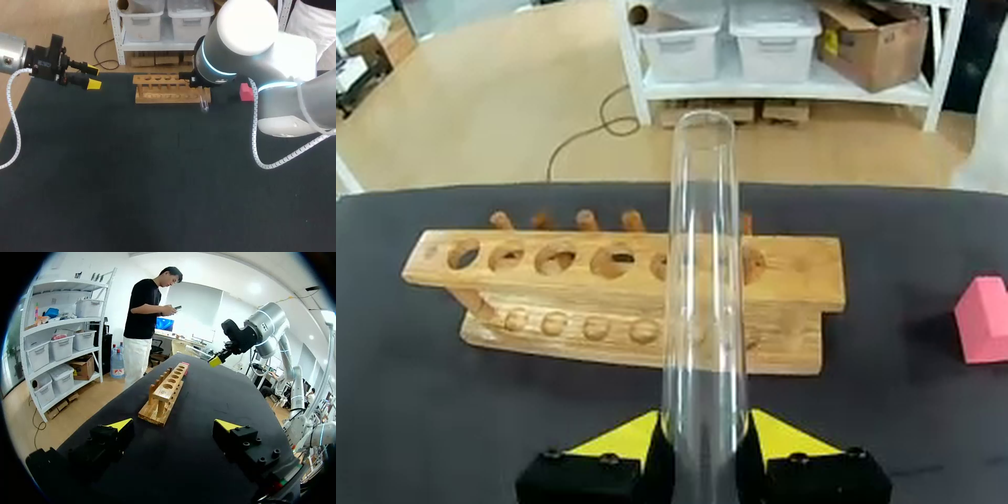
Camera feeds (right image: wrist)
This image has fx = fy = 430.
Question: Can you tell if point [452, 474] is more than 16 centimetres away from the camera?
Answer: yes

Question: Can you tell if the wooden rack at [624, 283] is more than 13 centimetres away from the camera?
Answer: yes

Question: Can you tell if point [558, 39] is more than 500 centimetres away from the camera?
Answer: no

Question: Can you tell if point [834, 176] is more than 200 centimetres away from the camera?
Answer: no

Question: Can you tell if point [895, 143] is more than 75 centimetres away from the camera?
Answer: yes

Question: Can you tell if point [428, 77] is more than 500 centimetres away from the camera?
Answer: no

Question: What's the z-distance of point [450, 79] from the camera (cm)? Write numbers in words.
Answer: two hundred thirty-nine centimetres

